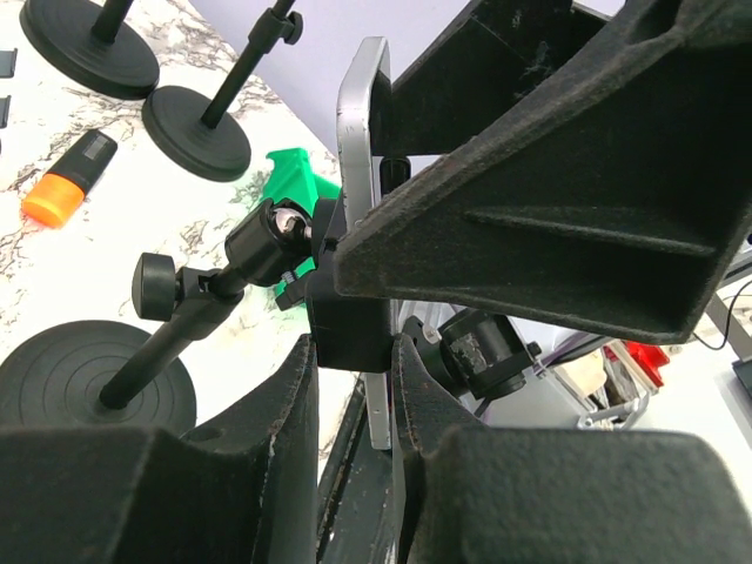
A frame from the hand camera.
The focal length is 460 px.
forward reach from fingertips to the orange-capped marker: 0.16 m
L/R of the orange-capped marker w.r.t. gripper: left
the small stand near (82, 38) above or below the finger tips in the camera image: above
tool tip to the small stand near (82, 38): 0.44 m
